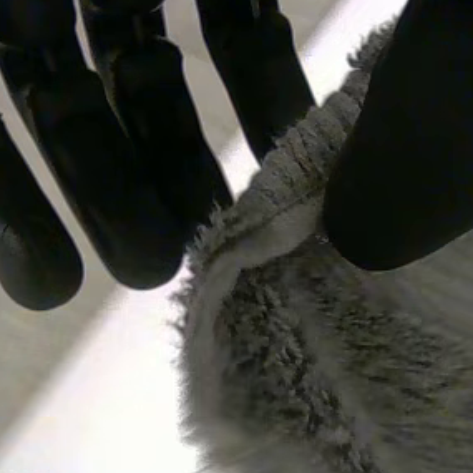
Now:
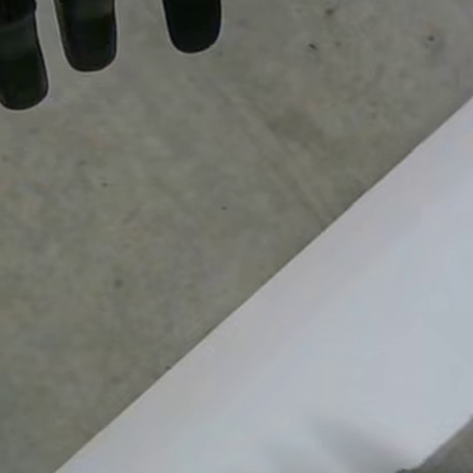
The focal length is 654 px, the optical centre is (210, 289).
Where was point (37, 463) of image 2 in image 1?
out of view
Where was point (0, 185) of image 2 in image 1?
out of view
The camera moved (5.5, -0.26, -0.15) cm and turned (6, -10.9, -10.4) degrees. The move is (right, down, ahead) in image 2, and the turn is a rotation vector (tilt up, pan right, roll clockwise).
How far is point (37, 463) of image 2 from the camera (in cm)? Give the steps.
Match in image 1: out of view, so can't triangulate
Depth by eye ≈ 65.2 cm
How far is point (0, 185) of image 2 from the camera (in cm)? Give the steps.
Match in image 1: out of view, so can't triangulate
Depth by eye ≈ 61.7 cm
